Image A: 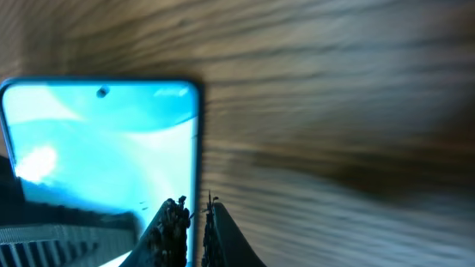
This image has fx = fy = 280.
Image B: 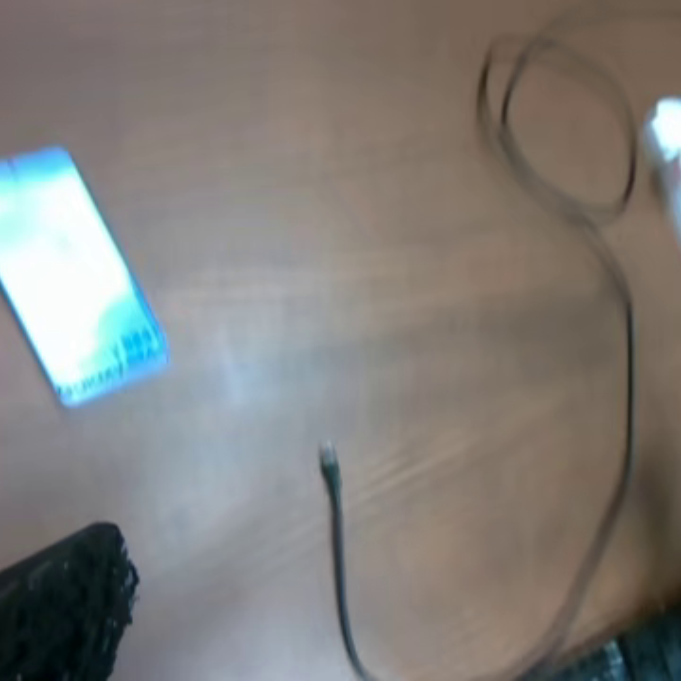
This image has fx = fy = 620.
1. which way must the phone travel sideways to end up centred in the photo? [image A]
Right
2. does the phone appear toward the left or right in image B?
Left
